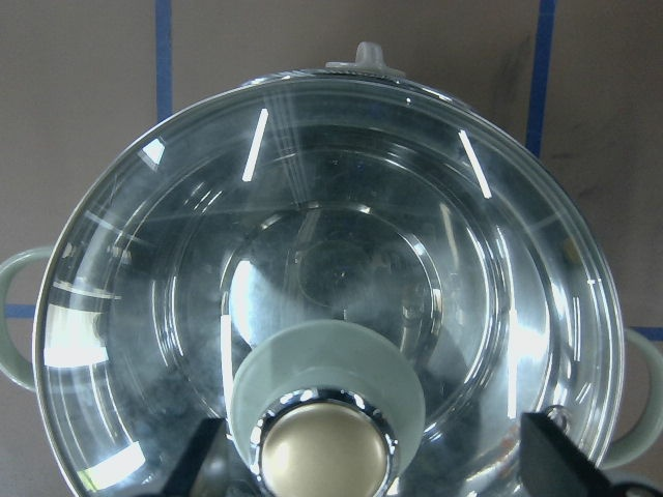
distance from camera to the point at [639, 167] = 31.0 cm.
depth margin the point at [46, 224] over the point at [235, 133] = 13.4 cm.
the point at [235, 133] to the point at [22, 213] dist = 22.1 cm.
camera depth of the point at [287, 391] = 14.3 cm.
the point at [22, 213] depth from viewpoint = 32.6 cm.
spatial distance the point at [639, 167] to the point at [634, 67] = 6.3 cm.
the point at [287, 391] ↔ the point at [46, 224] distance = 26.6 cm.
